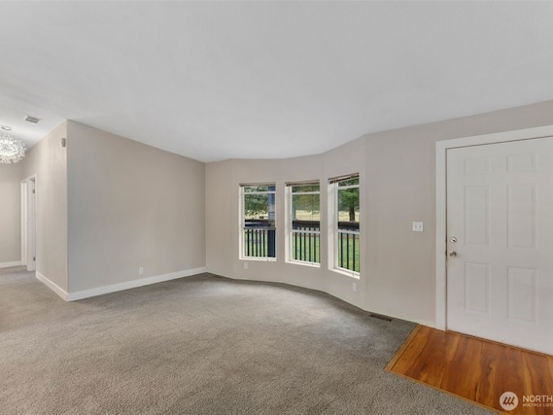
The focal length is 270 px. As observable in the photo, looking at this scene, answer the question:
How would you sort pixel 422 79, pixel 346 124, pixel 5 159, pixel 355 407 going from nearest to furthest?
1. pixel 355 407
2. pixel 422 79
3. pixel 346 124
4. pixel 5 159

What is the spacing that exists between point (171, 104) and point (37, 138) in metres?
3.81

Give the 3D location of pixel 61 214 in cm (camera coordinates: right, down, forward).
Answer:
(-332, 10, 420)

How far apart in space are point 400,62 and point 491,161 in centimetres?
156

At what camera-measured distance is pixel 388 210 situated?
337 centimetres

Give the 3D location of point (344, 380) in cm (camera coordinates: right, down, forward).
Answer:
(54, 136, 212)

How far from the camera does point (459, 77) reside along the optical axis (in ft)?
7.24

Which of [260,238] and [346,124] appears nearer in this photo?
[346,124]

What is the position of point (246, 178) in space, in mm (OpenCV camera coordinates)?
(-584, -571, 5265)

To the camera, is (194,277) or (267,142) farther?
(194,277)

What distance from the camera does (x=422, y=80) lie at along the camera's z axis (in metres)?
2.28

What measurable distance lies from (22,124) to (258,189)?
4040 mm

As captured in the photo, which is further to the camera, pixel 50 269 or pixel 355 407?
pixel 50 269

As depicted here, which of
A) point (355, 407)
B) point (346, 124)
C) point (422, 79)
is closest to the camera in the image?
point (355, 407)

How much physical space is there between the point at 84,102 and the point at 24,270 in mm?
4898

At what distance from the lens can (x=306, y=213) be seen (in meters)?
4.82

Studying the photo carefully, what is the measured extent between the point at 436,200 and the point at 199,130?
3.30 m

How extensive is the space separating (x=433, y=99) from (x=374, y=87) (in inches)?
24.8

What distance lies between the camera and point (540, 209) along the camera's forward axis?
2528 mm

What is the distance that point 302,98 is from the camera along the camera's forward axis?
2.79 metres

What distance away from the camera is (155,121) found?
3.88m

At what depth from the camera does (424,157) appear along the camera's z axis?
3128 millimetres

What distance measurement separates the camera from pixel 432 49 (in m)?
1.91
